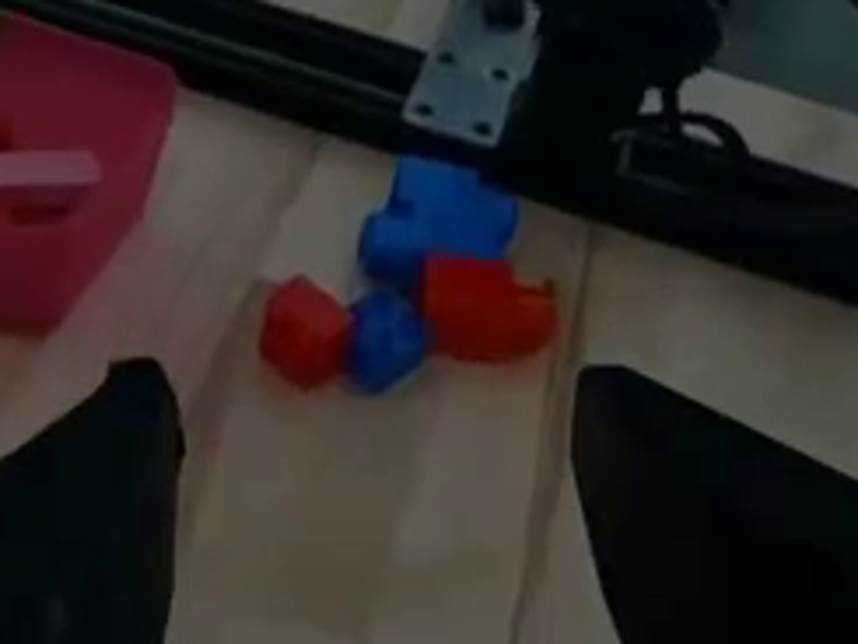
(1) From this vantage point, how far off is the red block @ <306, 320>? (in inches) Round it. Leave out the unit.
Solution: 17
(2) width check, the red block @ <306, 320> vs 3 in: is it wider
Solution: nope
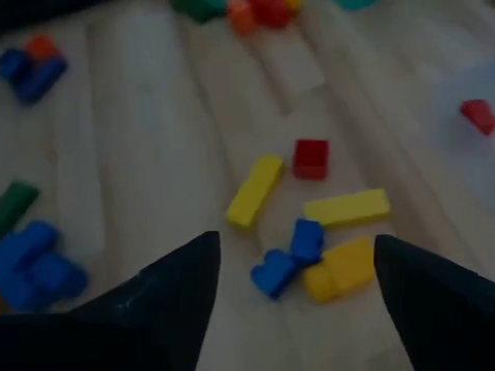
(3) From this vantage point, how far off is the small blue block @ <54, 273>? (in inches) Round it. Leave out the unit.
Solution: 11
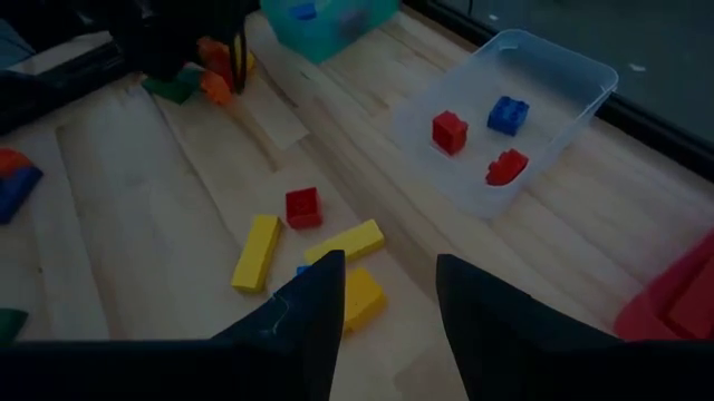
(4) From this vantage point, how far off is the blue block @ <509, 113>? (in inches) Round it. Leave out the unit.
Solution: 15
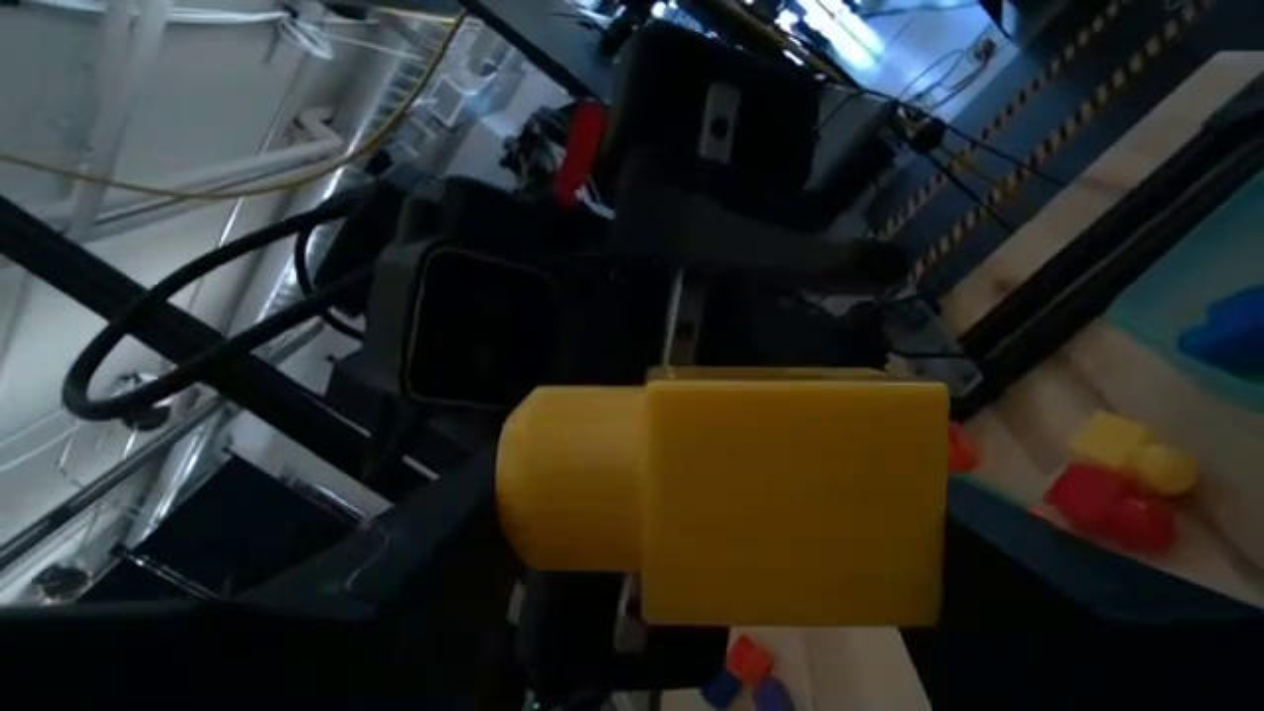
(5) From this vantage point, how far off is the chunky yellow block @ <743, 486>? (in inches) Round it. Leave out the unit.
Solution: 3
